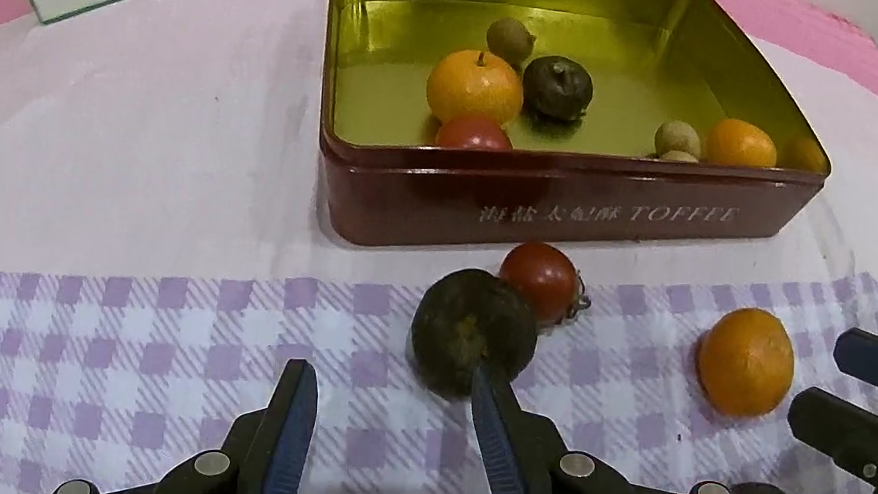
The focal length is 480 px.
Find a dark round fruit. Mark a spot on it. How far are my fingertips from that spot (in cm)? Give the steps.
Where the fingertips would meet: at (387, 372), depth ≈ 13.1 cm
Dark round fruit: at (468, 317), depth ≈ 13.9 cm
Ahead = object depth - fingertip depth = 13.9 - 13.1 = 0.8 cm
Right of the fingertips ≈ 2.4 cm
Down from the fingertips ≈ -1.4 cm
Distance = √(ahead² + right² + down²) = √(0.8² + 2.4² + (-1.4)²) = 2.9 cm
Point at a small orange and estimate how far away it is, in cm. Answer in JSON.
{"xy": [468, 83], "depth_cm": 18.5}
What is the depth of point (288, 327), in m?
0.16
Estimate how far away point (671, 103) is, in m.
0.23
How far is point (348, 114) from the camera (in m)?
0.22
